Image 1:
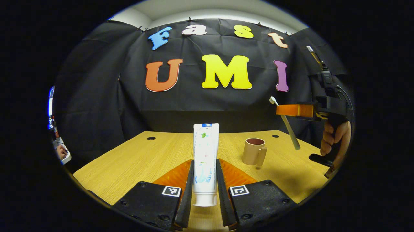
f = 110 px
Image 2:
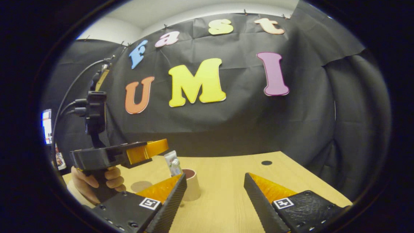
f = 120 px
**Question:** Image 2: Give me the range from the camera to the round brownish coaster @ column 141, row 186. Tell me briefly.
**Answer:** 329 millimeters, roughly.

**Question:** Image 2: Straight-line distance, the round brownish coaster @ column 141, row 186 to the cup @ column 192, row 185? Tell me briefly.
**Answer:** roughly 247 millimeters

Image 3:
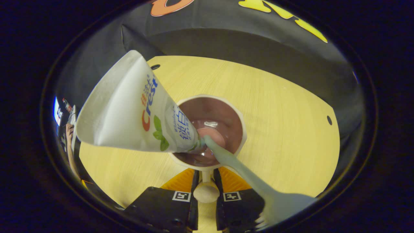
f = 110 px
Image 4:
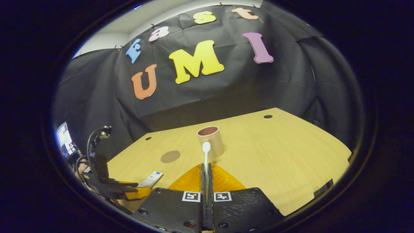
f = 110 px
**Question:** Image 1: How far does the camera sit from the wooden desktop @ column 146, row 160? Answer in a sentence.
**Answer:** Its depth is about 337 millimeters.

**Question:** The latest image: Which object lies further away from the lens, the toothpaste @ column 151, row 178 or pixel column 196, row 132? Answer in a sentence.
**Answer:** Pixel column 196, row 132 is the farther one.

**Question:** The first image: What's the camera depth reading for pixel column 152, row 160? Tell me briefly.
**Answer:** Close to 352 millimeters.

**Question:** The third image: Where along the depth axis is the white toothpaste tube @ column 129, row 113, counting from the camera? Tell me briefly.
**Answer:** 34 millimeters.

